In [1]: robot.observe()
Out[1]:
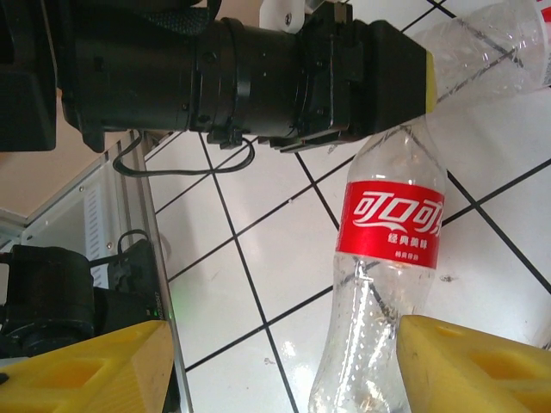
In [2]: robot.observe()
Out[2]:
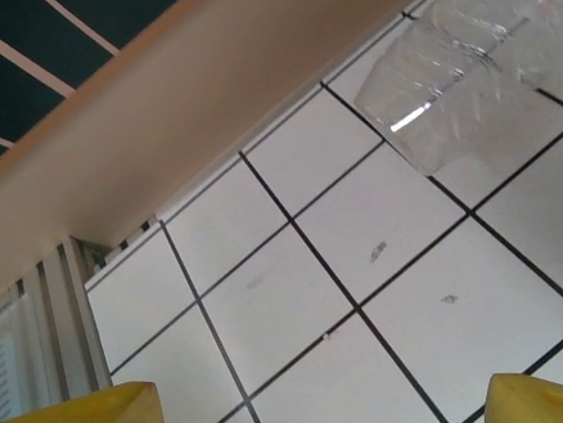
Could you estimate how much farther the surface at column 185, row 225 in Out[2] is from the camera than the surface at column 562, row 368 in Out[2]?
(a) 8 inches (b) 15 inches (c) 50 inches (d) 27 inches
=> a
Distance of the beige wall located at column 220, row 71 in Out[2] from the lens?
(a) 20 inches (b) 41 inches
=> a
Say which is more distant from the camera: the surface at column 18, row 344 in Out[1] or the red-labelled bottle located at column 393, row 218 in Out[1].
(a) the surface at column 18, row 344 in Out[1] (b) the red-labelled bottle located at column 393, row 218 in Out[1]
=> a
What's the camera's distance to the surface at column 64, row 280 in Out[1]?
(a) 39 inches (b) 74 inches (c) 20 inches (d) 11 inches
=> d
